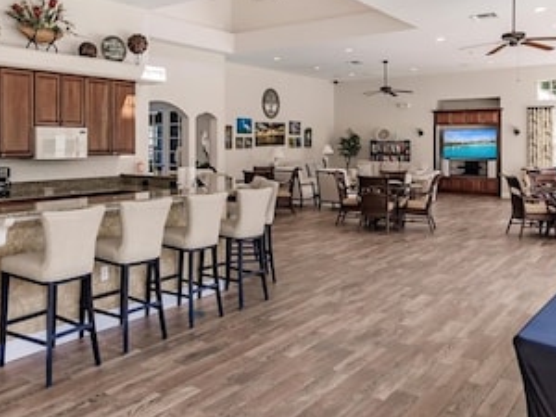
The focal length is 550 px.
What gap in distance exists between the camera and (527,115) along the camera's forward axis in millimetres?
14589

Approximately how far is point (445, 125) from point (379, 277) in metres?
10.3

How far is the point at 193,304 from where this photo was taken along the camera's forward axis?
4.99 meters

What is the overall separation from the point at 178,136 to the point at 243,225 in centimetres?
628

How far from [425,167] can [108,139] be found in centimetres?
1086

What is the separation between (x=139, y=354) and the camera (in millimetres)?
3912

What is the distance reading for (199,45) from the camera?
385 inches

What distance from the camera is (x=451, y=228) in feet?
32.6

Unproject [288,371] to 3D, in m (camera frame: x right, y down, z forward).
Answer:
(0.04, 1.04, 3.77)

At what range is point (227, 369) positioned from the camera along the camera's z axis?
3.76 metres

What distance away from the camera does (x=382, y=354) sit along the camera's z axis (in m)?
4.14

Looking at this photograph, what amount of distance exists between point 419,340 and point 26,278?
9.46 feet

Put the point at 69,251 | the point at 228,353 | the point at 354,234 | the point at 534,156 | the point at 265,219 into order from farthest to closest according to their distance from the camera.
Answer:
the point at 534,156
the point at 354,234
the point at 265,219
the point at 228,353
the point at 69,251

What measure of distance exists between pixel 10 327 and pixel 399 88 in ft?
46.0

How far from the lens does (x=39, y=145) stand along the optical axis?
581cm

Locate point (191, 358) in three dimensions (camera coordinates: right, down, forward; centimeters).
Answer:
(-61, 102, 390)

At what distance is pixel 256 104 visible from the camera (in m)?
13.1

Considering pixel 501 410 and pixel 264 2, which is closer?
pixel 501 410

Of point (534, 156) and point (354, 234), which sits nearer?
point (354, 234)

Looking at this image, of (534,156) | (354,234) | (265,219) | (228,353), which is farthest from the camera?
(534,156)

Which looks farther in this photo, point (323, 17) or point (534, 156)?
point (534, 156)

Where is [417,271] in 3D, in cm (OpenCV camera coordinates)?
(157, 69, 672)

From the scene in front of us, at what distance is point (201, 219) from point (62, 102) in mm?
2780
